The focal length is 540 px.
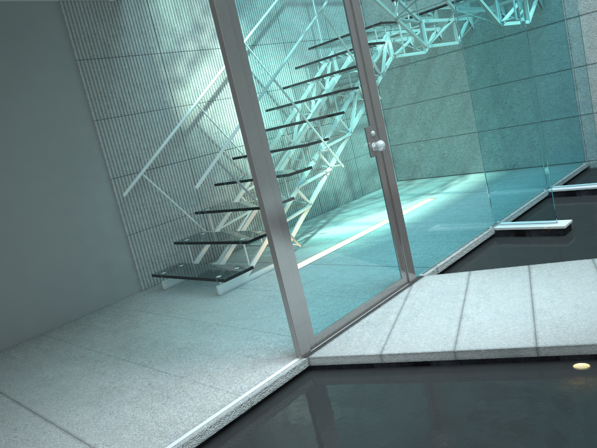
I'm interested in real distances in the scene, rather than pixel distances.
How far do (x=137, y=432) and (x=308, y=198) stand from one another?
107 cm

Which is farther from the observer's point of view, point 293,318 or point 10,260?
point 10,260

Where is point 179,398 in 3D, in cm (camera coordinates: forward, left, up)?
(206, 45, -66)

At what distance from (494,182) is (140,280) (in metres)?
2.45

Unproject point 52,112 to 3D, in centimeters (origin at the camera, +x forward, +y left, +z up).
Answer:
(344, 157, 71)

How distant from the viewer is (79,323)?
3390 mm

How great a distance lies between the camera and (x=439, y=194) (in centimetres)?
294

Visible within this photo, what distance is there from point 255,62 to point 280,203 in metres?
0.55

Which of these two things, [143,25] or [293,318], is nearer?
[293,318]

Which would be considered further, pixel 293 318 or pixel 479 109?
pixel 479 109

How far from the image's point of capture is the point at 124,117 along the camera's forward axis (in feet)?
12.4

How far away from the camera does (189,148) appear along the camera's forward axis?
4.14 metres

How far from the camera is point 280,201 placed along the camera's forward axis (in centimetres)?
210

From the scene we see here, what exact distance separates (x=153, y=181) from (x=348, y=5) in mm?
2073

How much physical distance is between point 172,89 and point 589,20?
338cm

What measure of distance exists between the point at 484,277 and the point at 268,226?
1.13 metres

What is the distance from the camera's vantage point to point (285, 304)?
6.96 ft

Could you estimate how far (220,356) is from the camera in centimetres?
237

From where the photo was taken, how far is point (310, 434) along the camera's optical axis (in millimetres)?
1739

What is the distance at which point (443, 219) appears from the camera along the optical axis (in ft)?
9.69

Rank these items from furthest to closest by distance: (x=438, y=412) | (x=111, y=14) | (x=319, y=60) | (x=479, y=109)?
1. (x=111, y=14)
2. (x=479, y=109)
3. (x=319, y=60)
4. (x=438, y=412)

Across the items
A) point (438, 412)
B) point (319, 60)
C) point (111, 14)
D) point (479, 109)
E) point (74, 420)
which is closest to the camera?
point (438, 412)

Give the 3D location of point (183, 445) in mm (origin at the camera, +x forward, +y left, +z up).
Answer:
(1743, 364, -702)
